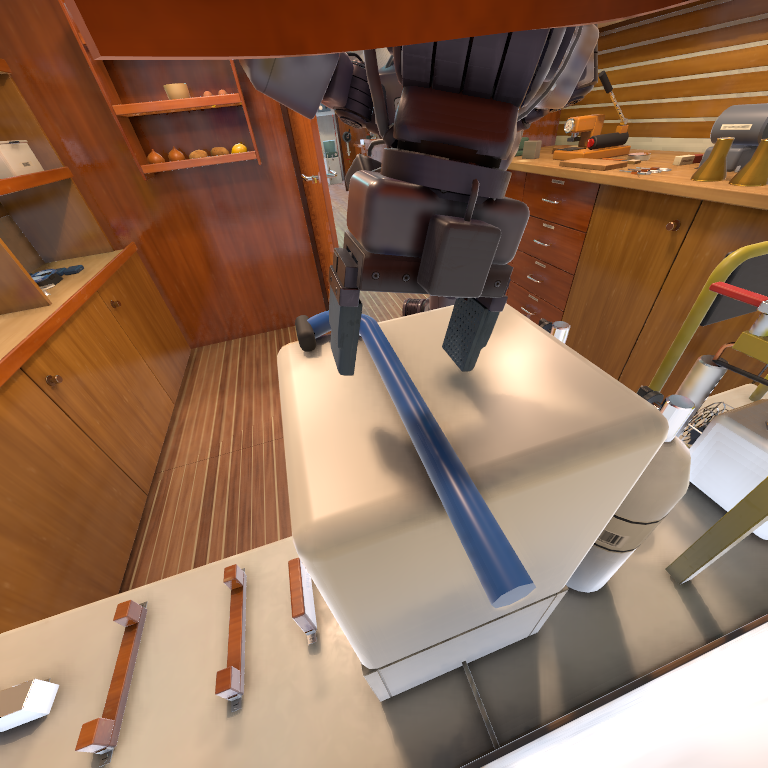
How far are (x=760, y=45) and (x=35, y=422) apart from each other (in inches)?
112.22

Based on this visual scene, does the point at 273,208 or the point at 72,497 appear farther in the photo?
the point at 273,208

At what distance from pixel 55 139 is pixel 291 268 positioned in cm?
120.7

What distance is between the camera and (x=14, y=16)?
4.347 feet

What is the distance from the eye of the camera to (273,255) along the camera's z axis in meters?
2.13

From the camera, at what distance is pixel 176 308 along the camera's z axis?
2.15 meters

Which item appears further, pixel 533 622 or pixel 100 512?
pixel 100 512

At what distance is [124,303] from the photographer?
158.7 centimetres

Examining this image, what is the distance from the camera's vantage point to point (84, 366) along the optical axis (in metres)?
1.20

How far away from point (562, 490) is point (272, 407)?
1691 millimetres

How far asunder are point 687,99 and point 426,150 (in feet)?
7.45

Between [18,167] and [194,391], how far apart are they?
117.5 cm

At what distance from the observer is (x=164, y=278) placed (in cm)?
202.8

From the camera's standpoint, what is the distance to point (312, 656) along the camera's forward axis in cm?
59.2

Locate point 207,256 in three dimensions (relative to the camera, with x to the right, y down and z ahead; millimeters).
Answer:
(-1095, -791, 2027)

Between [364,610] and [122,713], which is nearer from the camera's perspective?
[364,610]

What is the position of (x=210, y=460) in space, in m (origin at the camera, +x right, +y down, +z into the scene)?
(-0.807, 0.356, 1.520)

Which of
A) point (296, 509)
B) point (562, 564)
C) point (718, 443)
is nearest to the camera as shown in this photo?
point (296, 509)

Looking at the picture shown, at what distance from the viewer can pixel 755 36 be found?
125.5 cm

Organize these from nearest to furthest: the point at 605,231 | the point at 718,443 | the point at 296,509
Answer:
the point at 296,509
the point at 718,443
the point at 605,231

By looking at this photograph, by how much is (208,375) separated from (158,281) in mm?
654

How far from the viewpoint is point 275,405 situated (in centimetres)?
177.9

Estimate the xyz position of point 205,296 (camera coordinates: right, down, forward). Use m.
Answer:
(-1.180, -0.579, 2.159)
